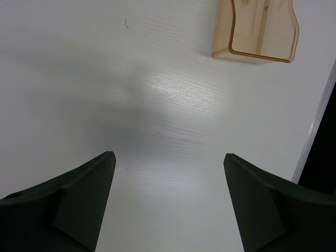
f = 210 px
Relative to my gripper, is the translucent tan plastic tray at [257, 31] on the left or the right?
right

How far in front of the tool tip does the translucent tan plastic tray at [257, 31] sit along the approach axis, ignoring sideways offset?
~0.202 m

